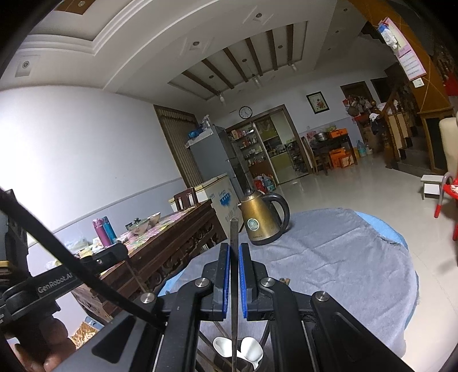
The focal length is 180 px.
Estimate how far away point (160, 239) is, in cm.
75.3
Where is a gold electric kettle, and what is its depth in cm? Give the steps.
Pixel: (264, 226)
Endpoints: (258, 191), (274, 240)
Size in the image = sqrt((274 - 258)**2 + (240 - 191)**2) = 52 px
Real size ~ 21.5 cm
Distance from the camera = focal length * real size / size in the image = 180 * 21.5 / 52 = 74.4 cm
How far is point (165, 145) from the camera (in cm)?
267.3
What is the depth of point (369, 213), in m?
1.481
